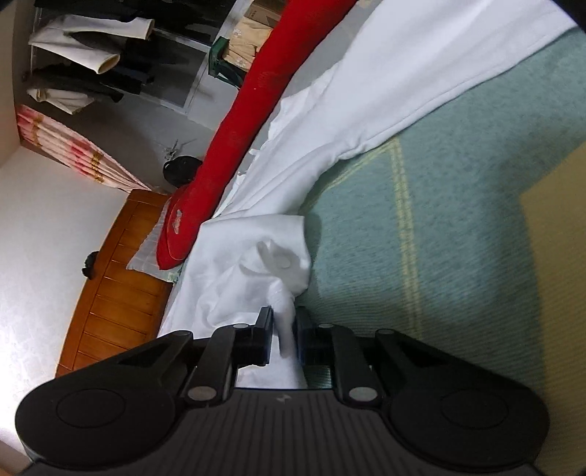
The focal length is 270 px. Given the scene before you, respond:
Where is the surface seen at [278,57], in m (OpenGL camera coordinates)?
(-0.014, 0.433, -0.492)

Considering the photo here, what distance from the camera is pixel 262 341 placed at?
0.308 feet

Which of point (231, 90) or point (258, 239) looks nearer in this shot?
point (258, 239)

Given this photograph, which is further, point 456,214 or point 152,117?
point 152,117

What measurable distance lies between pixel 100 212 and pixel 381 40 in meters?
2.048

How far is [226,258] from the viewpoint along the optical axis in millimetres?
169

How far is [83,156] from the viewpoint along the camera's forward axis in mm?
1528

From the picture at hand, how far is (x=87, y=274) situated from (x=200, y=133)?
177.4 centimetres

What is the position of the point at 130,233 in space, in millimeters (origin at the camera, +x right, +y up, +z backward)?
(-1033, 126, -1620)

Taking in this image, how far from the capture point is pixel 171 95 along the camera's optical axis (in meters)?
2.262

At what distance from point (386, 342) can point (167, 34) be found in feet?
9.044

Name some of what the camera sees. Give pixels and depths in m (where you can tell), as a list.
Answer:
- wooden headboard (109, 286): 1.410 m
- pink patterned curtain (66, 146): 1.440 m
- rail (32, 60)

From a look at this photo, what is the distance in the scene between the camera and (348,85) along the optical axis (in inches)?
5.78

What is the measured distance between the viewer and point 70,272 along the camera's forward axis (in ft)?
4.453

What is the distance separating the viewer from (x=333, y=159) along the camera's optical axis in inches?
6.19

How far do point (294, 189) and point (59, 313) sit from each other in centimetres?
180.2

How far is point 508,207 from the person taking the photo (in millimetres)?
62

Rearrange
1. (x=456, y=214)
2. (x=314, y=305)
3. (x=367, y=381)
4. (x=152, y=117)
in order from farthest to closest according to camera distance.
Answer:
(x=152, y=117) → (x=314, y=305) → (x=456, y=214) → (x=367, y=381)
